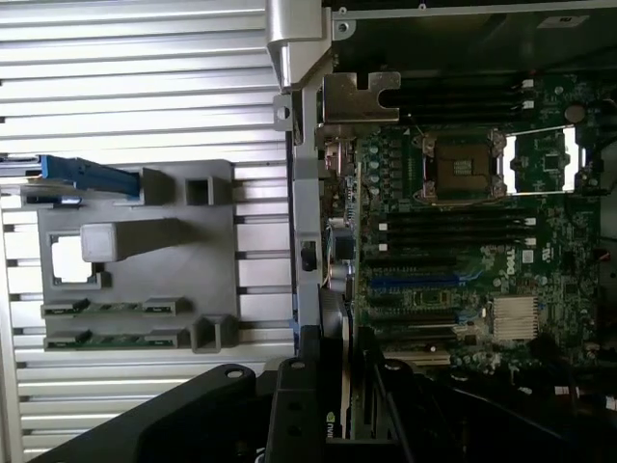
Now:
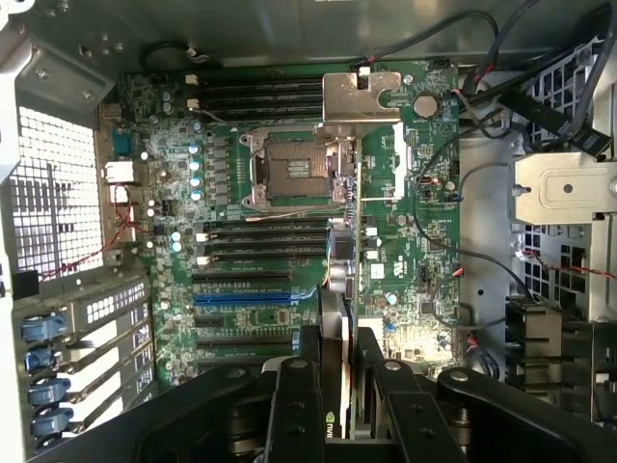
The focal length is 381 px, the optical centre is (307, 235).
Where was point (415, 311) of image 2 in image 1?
[560, 291]
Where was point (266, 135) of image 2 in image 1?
[435, 138]
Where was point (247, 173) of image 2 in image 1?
[417, 171]
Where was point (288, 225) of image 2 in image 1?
[452, 216]
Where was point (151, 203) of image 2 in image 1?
[336, 196]
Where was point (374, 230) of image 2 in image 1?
[533, 220]
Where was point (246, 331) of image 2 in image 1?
[411, 310]
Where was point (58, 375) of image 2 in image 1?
hidden
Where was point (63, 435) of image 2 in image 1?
hidden
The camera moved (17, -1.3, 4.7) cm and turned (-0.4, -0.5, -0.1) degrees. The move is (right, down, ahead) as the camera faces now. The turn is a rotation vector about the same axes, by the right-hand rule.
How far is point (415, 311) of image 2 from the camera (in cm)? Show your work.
Match in image 1: (560, 291)
Lens distortion: small
With the camera's turn undone = (560, 291) rotated by (0.4, 0.5, 0.1) degrees = (564, 289)
Parallax in x = 564 - 415 = 149 px
Pixels from centre = 564 - 307 = 257 px
Depth = (focal length * move right - pixels from centre * move ahead) / parallax = (381 * 17 - 257 * 4.7) / 149 = (6477 - 1207.9) / 149 = 5269.1 / 149 = 35.4 cm
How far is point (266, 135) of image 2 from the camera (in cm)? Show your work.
Match in image 1: (435, 138)
Lens distortion: small
With the camera's turn undone = (435, 138) rotated by (0.4, 0.5, 0.1) degrees = (439, 135)
Parallax in x = 439 - 266 = 173 px
Pixels from centre = 439 - 307 = 132 px
Depth = (focal length * move right - pixels from centre * move ahead) / parallax = (381 * 17 - 132 * 4.7) / 173 = (6477 - 620.4) / 173 = 5856.6 / 173 = 33.9 cm
